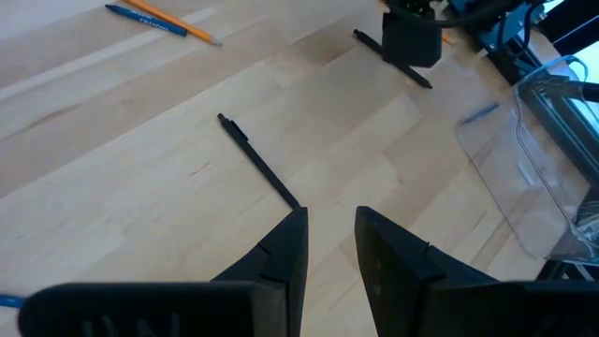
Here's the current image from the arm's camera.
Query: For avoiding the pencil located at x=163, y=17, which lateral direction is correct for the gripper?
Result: right
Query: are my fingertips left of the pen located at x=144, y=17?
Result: no
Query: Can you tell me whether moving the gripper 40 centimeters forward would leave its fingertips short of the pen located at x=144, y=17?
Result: no
